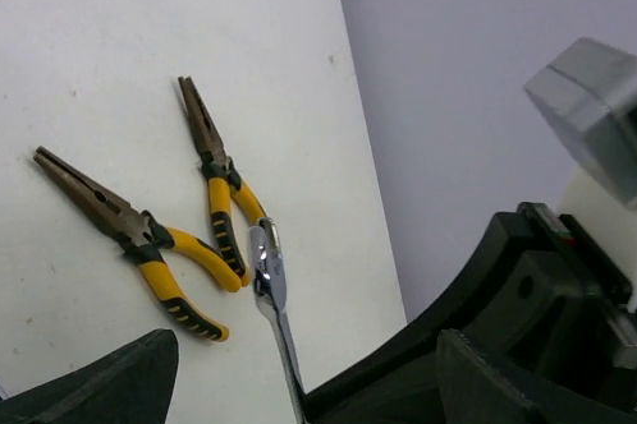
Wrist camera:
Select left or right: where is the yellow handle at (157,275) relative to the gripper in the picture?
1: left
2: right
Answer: 1
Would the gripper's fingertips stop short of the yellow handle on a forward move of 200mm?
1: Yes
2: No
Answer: 2
